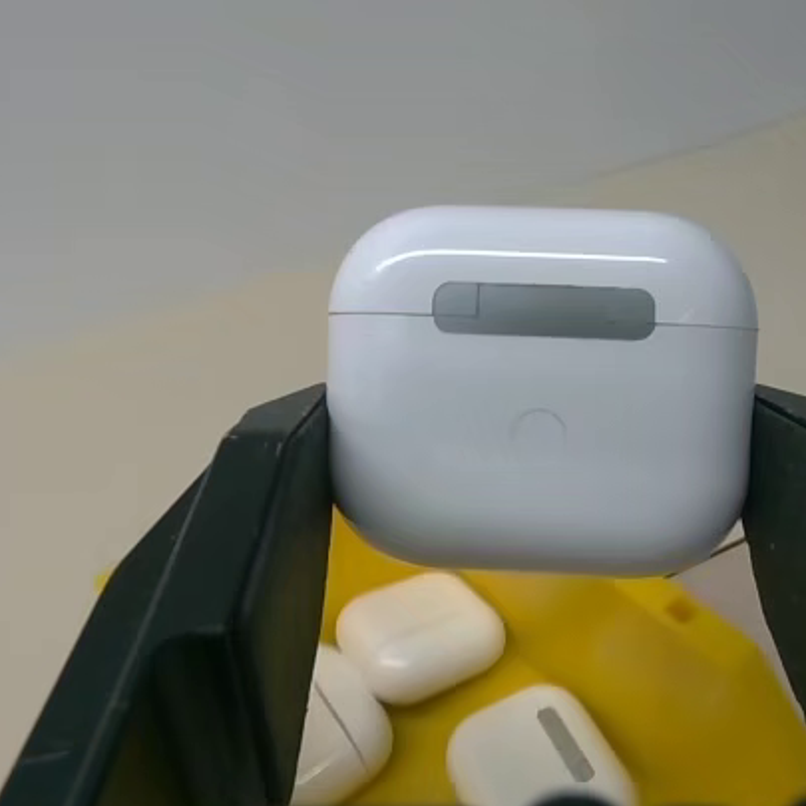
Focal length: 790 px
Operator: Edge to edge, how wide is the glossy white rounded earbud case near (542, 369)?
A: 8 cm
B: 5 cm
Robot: B: 5 cm
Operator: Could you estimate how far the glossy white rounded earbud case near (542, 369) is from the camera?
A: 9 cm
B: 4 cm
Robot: A: 9 cm
